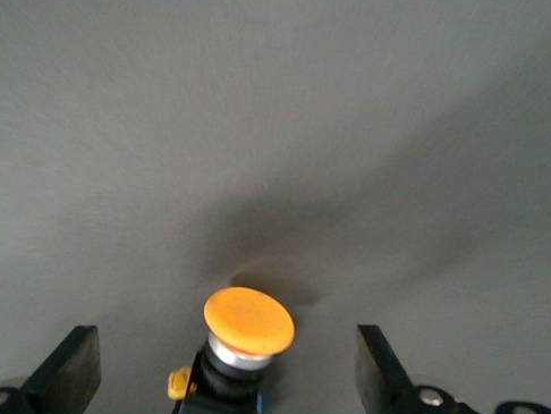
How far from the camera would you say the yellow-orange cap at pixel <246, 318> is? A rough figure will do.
The z-distance from the camera to the yellow-orange cap at pixel <246, 318> is 18 cm.

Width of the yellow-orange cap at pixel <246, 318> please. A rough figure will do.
The yellow-orange cap at pixel <246, 318> is approximately 4 cm in width.

